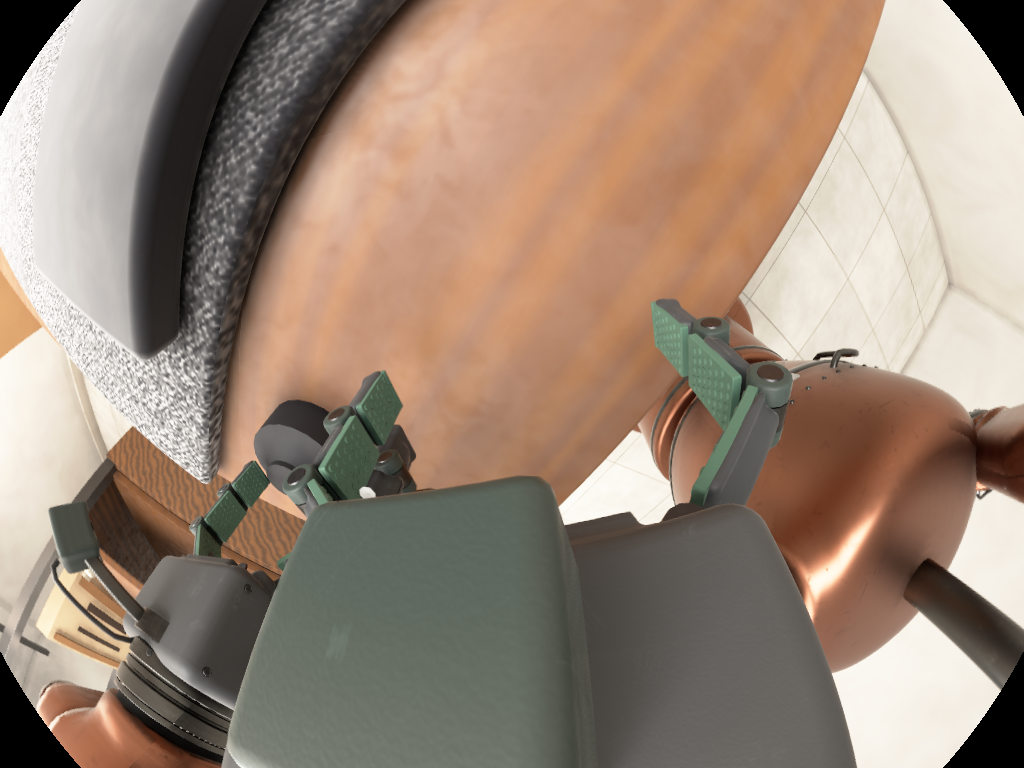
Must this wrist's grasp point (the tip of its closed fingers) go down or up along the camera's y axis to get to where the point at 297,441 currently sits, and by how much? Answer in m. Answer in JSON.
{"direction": "down", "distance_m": 0.059}

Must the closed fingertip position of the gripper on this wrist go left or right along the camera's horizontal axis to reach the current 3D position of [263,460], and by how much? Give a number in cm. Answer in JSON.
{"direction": "left", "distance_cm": 22.1}

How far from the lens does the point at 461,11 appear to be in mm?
118

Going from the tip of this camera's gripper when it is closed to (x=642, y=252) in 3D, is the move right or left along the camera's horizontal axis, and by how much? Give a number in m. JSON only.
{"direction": "right", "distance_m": 0.081}

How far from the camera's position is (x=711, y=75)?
5.23 inches

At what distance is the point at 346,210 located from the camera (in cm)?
18.4

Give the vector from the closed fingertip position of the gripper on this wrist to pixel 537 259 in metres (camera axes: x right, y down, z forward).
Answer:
(0.013, -0.063, 0.034)

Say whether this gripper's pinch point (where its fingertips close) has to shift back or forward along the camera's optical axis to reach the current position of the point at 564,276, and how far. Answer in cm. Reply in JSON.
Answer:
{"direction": "forward", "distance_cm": 4.0}

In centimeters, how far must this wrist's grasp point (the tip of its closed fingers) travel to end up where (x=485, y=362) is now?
7.5

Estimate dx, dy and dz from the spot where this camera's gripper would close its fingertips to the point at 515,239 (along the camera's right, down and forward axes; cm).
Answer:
(-0.1, -7.4, 2.7)

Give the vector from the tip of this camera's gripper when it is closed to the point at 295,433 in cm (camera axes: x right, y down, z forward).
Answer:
(-17.1, 5.2, 6.1)

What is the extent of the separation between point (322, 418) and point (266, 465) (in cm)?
7.6

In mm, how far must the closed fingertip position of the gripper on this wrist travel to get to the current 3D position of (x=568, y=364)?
82

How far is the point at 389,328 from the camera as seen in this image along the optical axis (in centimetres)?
22.8

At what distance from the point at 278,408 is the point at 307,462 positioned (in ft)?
0.191

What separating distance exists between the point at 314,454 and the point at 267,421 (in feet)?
0.172

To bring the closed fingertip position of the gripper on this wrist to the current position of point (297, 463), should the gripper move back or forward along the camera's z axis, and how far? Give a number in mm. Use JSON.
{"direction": "forward", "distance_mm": 62}

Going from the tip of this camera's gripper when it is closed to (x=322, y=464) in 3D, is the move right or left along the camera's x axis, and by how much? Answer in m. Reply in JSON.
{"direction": "left", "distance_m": 0.075}

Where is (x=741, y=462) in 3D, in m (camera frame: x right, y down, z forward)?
(0.057, 0.020, 0.073)

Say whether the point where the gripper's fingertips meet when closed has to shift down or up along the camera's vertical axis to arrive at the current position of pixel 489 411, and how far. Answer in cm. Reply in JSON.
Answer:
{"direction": "down", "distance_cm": 3.5}
